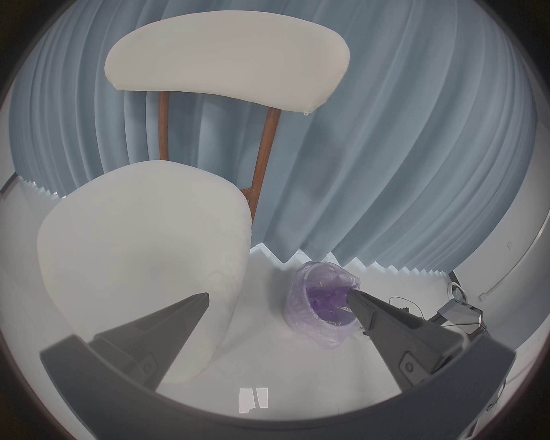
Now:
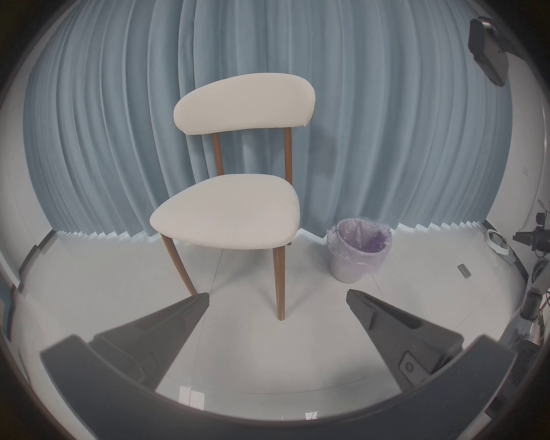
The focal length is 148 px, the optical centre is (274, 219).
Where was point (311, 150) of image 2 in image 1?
[303, 154]
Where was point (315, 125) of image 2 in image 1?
[322, 119]
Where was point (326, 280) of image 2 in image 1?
[274, 322]
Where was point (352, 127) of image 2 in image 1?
[369, 141]
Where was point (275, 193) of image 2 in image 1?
[207, 238]
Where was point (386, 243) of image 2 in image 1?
hidden
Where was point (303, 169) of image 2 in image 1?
[284, 176]
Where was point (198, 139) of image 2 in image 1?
[139, 97]
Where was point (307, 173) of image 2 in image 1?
[287, 182]
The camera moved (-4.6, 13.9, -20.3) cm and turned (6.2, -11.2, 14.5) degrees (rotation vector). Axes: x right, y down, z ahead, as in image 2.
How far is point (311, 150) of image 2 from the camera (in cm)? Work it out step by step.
In image 1: (303, 154)
Lens distortion: too large to triangulate
Estimated depth ≈ 65.2 cm
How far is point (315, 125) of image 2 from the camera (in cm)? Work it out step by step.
In image 1: (322, 119)
Lens distortion: too large to triangulate
Estimated depth ≈ 57.3 cm
